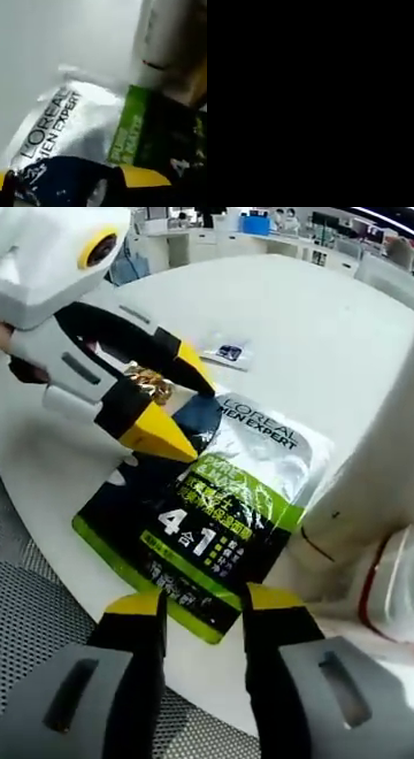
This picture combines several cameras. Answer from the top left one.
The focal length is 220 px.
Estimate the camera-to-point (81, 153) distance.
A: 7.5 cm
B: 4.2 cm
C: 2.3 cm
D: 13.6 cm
D
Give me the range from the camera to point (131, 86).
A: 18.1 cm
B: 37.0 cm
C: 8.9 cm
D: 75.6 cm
A
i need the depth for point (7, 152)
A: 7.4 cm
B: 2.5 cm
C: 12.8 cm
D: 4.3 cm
C
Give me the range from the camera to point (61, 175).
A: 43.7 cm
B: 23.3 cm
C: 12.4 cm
C
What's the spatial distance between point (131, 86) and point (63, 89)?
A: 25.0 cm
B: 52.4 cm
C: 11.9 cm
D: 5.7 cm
D
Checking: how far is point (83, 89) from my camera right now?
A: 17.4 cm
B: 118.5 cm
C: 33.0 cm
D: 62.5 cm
A
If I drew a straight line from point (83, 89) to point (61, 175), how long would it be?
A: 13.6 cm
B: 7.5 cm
B
